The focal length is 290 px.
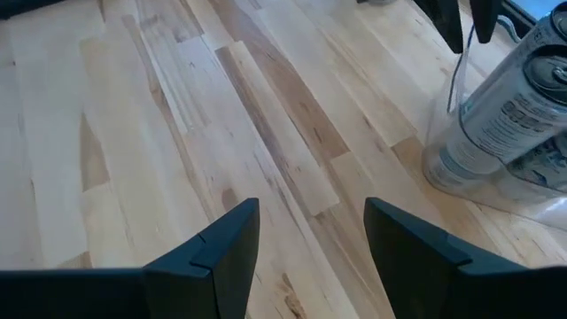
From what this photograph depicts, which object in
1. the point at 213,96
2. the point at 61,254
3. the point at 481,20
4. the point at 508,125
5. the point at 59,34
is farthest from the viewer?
the point at 59,34

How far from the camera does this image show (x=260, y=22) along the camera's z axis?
442mm

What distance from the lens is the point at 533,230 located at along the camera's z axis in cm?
30.5

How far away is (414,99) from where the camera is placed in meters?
0.379

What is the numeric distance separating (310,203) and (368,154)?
0.093 metres

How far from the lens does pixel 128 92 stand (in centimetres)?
38.8

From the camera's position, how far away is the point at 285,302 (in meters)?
0.280

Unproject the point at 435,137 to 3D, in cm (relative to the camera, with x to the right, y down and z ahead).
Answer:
(18.2, -2.7, 35.5)

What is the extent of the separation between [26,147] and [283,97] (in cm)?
32.9

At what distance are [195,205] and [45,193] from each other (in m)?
0.177

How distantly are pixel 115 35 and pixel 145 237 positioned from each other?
321 millimetres

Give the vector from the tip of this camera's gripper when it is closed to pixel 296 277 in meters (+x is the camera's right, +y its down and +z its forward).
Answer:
(-0.003, 0.101, 0.180)

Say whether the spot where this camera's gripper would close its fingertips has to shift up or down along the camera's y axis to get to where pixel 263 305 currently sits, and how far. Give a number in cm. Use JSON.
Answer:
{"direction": "down", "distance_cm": 12.4}

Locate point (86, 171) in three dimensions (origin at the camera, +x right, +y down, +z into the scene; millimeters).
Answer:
(-241, 15, 340)

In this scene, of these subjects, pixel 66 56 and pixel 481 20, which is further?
pixel 66 56

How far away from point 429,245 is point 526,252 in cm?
32.3

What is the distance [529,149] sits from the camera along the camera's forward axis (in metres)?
0.244

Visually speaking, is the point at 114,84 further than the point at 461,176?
Yes

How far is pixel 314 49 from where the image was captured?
0.417 m

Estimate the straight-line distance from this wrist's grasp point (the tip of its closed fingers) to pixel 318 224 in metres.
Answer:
0.210

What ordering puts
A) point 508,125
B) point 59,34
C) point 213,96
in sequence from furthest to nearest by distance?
point 59,34, point 213,96, point 508,125

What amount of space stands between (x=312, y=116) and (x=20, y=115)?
383 millimetres

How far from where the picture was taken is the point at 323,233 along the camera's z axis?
0.307 meters

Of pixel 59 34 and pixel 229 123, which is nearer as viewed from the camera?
pixel 229 123

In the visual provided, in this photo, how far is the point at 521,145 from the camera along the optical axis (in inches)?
9.29

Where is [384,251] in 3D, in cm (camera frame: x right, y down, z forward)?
(3.0, 2.8, 8.8)

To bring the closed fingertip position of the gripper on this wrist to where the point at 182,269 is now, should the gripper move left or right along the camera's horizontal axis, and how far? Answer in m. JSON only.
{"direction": "left", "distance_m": 0.032}
